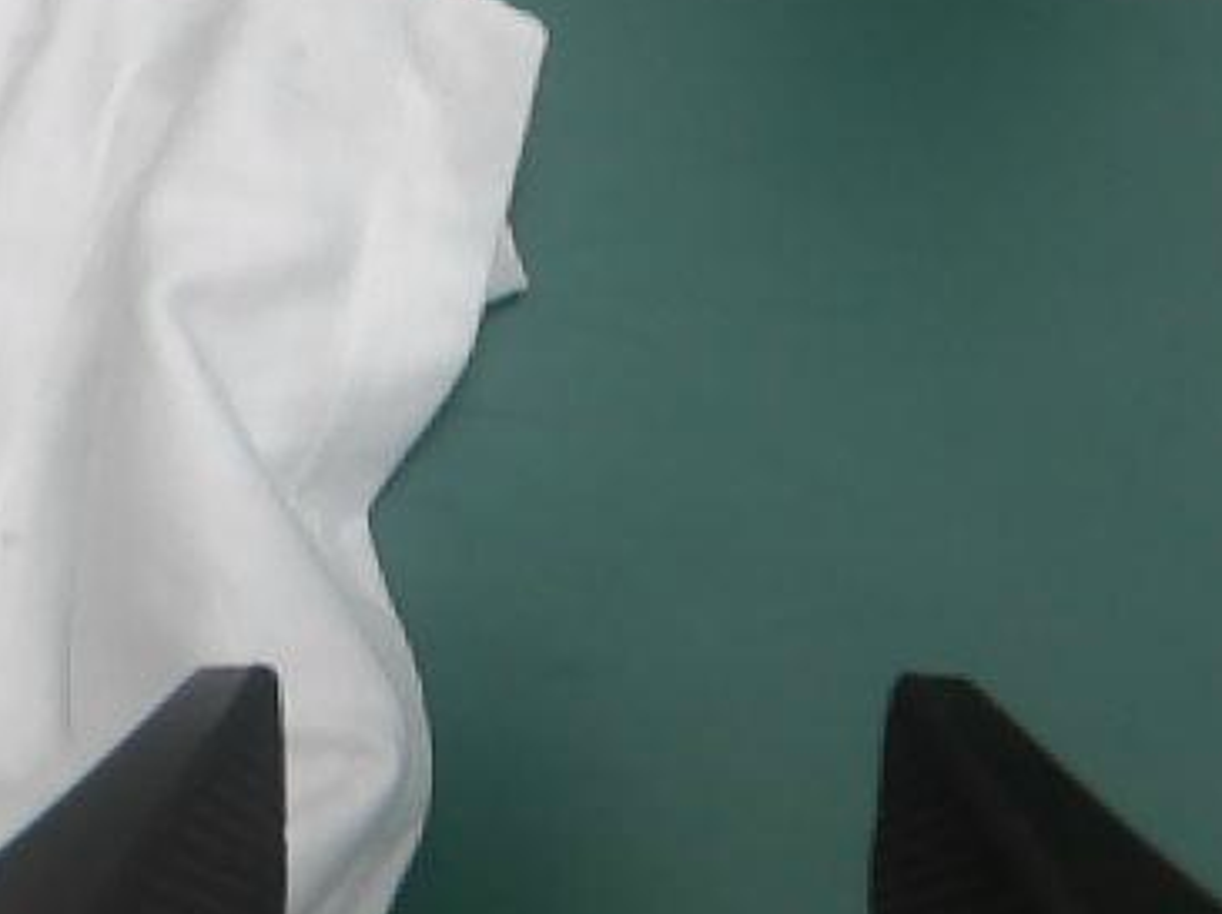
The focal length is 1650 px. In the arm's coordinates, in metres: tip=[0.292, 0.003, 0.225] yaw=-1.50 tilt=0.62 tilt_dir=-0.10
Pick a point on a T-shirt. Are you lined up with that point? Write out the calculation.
T-shirt: pixel (8, 128)
Going straight down, the gripper lands at: (456, 779)
Offset right in the picture: about -0.077 m
Offset up in the picture: about 0.102 m
Picture right, in the arm's axes = (cos(yaw), sin(yaw)) = (cos(-1.50), sin(-1.50)) = (0.071, -0.997)
Picture up, in the arm's axes = (-sin(yaw), cos(yaw)) = (0.997, 0.071)
Move = offset right * picture right + offset up * picture up = -0.077 * (0.071, -0.997) + 0.102 * (0.997, 0.071) = (0.096, 0.084) m
New position = tip + move = (0.292, 0.003) + (0.096, 0.084) = (0.388, 0.087) m
Length of the move = sqrt(0.096^2 + 0.084^2) = 0.128 m
Lined up (within 0.02 m)? 0.128 >= 0.02, so no
